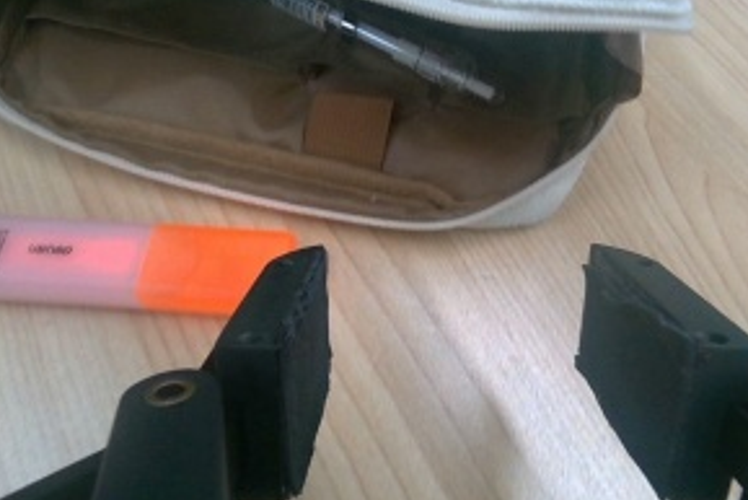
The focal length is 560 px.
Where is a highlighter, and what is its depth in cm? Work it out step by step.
Position in the image: (94, 260)
Edge pixels: (80, 303), (84, 223)
Span in the image = sqrt((84 - 80)**2 + (303 - 223)**2) = 80 px
Actual span ~ 2.3 cm
Depth = focal length * actual span / span in the image = 560 * 2.3 / 80 = 16.1 cm
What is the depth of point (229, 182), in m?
0.172
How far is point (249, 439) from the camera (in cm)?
7.3
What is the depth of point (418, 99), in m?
0.183
